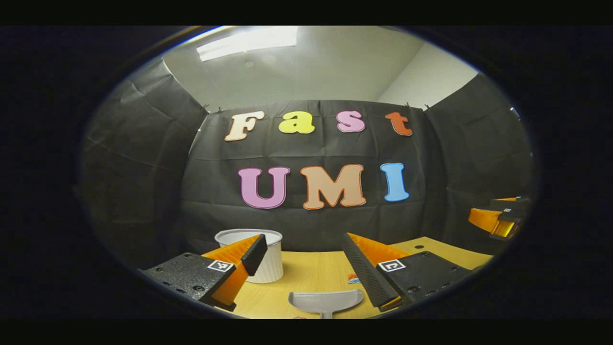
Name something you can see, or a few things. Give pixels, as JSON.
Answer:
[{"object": "grey dustpan", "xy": [325, 302]}, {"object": "white ribbed bin", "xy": [268, 261]}]

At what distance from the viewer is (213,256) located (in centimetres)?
7.4

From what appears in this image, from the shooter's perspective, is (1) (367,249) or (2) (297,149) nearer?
(1) (367,249)

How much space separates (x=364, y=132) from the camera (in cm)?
61.9

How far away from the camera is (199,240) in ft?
1.822

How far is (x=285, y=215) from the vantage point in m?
0.567

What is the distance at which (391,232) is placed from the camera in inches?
21.52

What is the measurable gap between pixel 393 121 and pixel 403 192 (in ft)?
1.277

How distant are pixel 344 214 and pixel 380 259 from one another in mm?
510

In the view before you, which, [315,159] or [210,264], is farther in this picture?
[315,159]

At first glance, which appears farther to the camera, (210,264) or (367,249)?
(367,249)

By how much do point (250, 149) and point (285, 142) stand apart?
0.160 m

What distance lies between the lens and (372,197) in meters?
0.570

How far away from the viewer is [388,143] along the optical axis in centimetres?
60.4

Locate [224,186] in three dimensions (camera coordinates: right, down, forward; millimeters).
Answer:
(-357, 60, 591)

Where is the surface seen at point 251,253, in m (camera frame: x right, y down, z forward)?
(-0.040, 0.066, 0.091)

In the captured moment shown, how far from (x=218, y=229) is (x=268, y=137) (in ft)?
1.733

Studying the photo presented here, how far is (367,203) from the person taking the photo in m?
0.566
